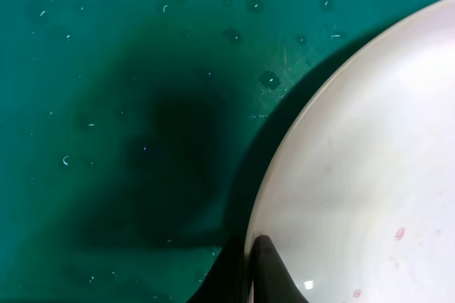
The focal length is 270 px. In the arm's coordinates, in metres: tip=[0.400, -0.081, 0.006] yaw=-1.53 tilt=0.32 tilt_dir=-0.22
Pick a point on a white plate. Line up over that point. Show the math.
White plate: at (393, 161)
Where the gripper would land: (244, 239)
Offset right in the image ~ 0.054 m
Offset up in the image ~ 0.030 m
Image right, in the arm's axes = (cos(yaw), sin(yaw)) = (cos(-1.53), sin(-1.53)) = (0.041, -0.999)
Image up, in the arm's axes = (-sin(yaw), cos(yaw)) = (0.999, 0.041)
Move = offset right * image right + offset up * image up = 0.054 * (0.041, -0.999) + 0.030 * (0.999, 0.041) = (0.032, -0.053) m
New position = tip + move = (0.400, -0.081) + (0.032, -0.053) = (0.432, -0.134) m
Distance to move = sqrt(0.032**2 + (-0.053)**2) = 0.062 m
Already lined up (within 0.02 m)? 0.062 >= 0.02, so no
